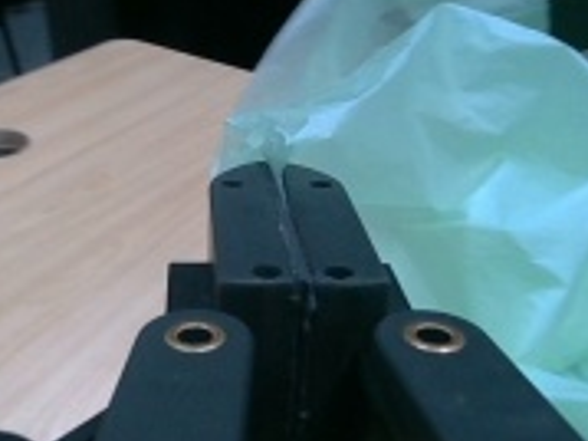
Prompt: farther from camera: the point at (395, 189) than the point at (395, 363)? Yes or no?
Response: yes

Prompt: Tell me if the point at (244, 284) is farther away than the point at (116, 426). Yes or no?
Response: yes

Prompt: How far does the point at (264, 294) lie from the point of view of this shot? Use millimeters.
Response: ~83 millimeters

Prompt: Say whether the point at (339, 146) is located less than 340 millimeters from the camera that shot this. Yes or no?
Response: yes

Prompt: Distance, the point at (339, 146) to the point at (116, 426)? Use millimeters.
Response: ~98 millimeters

